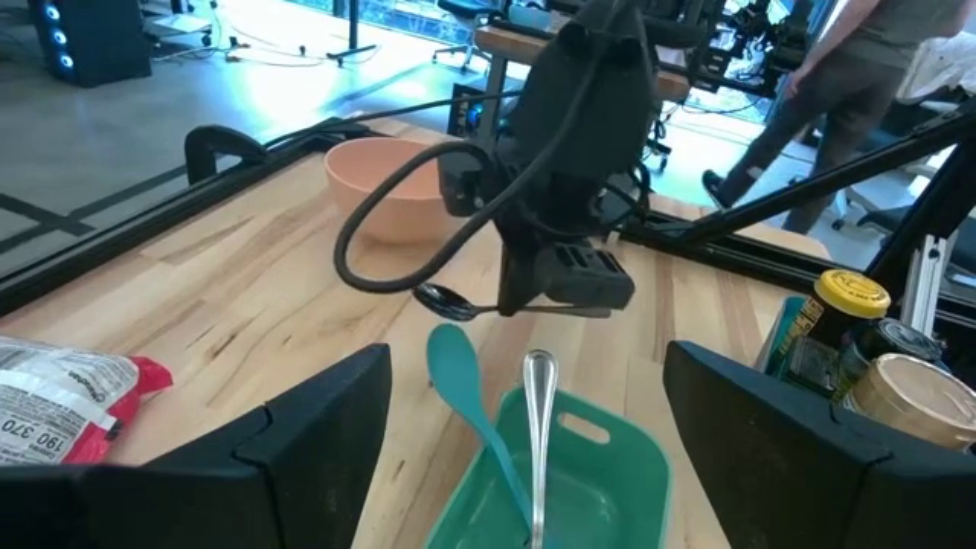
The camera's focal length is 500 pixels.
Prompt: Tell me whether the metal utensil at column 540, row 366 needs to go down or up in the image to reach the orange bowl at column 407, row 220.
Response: up

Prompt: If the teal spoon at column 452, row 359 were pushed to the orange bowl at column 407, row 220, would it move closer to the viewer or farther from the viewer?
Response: farther

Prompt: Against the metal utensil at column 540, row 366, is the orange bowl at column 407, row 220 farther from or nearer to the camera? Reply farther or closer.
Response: farther

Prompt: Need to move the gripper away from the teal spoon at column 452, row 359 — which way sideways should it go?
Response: right

